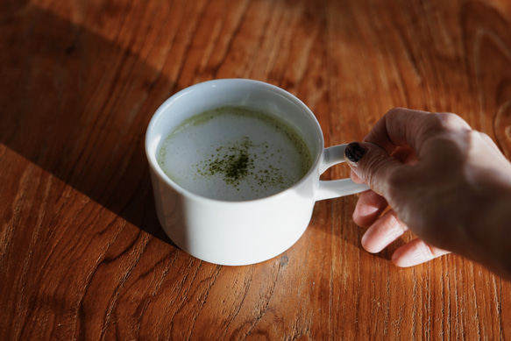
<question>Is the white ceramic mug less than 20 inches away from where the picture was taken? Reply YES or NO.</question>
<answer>YES</answer>
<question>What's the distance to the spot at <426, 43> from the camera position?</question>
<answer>approximately 21.6 inches</answer>
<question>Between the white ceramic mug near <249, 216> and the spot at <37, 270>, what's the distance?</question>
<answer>approximately 4.9 inches</answer>
